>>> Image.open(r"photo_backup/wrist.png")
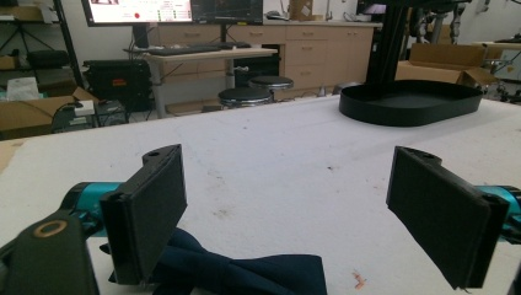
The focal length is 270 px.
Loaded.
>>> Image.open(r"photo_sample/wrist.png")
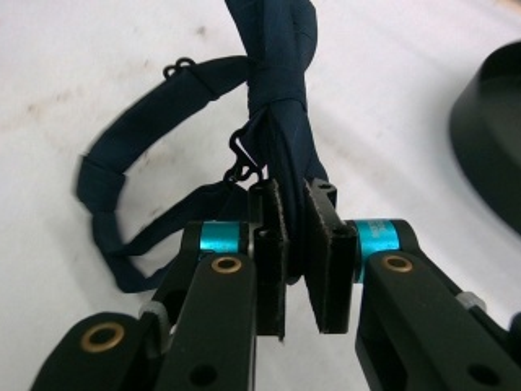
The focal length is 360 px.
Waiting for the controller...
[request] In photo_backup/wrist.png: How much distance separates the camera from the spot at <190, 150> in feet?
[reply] Looks like 1 ft.
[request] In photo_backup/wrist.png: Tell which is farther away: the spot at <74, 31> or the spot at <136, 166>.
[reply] Probably the spot at <74, 31>.
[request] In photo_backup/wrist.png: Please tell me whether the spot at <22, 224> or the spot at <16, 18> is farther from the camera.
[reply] The spot at <16, 18> is deeper.
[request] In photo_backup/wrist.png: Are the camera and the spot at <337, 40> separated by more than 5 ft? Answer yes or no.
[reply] yes
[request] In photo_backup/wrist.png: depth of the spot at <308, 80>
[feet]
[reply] 10 ft from the camera.
